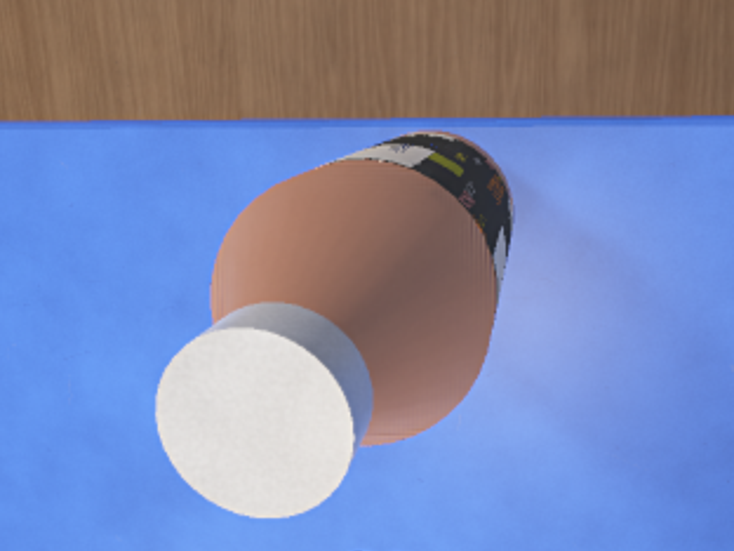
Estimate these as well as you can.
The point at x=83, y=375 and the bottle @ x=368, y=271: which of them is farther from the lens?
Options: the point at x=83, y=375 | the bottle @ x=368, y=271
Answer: the point at x=83, y=375
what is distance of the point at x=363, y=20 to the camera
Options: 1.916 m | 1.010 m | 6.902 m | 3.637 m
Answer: 1.010 m
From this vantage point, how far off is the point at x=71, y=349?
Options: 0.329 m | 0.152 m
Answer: 0.329 m
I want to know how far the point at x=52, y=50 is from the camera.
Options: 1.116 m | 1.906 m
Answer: 1.116 m
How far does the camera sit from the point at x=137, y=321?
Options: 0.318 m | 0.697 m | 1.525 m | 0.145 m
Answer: 0.318 m
